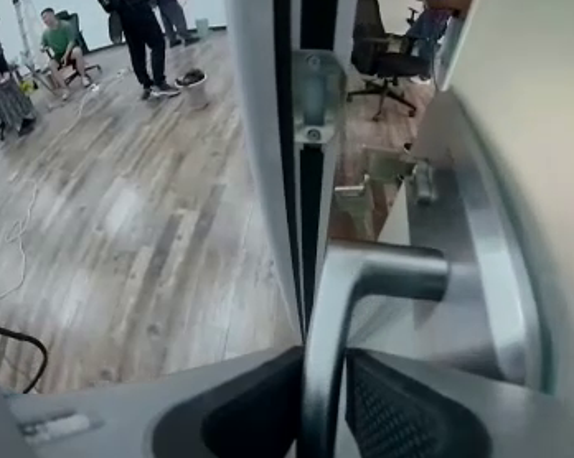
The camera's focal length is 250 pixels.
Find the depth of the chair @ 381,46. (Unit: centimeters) 159.1 cm or so.
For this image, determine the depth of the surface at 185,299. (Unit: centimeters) It's 110.7 cm away.
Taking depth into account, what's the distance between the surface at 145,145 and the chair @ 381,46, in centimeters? That's roughly 196.9 cm.
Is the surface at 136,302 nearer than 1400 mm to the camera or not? Yep.
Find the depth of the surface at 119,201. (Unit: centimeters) Roughly 146.4 cm.
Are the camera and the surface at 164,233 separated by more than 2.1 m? Nope.
